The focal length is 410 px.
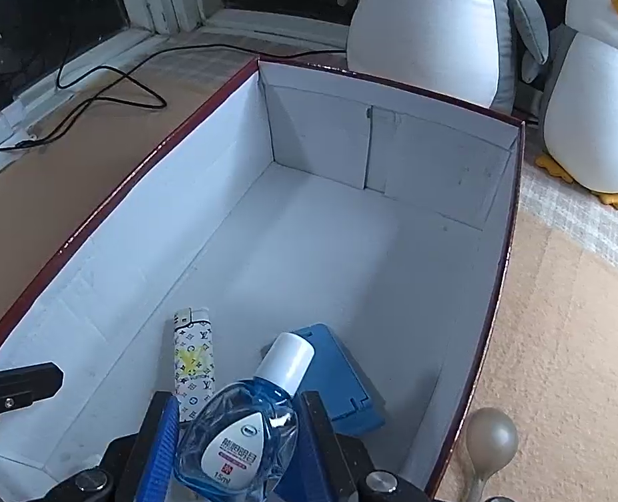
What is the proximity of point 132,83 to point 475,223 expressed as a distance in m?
0.446

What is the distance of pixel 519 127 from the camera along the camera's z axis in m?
0.227

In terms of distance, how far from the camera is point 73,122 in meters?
0.432

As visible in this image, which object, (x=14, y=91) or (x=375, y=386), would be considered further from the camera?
(x=14, y=91)

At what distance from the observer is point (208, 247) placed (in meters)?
0.297

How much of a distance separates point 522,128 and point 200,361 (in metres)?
0.240

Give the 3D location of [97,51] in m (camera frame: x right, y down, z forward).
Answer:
(-0.310, -0.324, 0.527)

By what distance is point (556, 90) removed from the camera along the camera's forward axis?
1.024 ft

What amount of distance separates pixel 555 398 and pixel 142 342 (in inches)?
10.93

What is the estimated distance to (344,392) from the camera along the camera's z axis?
0.709 feet

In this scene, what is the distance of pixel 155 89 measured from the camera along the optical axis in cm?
46.3

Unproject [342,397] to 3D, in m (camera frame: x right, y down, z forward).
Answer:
(0.020, 0.078, 0.214)

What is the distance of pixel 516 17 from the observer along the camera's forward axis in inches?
11.77

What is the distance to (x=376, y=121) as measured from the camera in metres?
0.281

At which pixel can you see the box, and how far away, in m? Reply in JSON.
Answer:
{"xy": [394, 261], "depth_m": 0.288}

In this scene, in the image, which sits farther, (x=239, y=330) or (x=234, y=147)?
(x=234, y=147)

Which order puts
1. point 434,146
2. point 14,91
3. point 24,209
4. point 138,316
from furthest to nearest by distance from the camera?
point 14,91, point 24,209, point 434,146, point 138,316

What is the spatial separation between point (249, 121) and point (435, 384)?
22.1cm
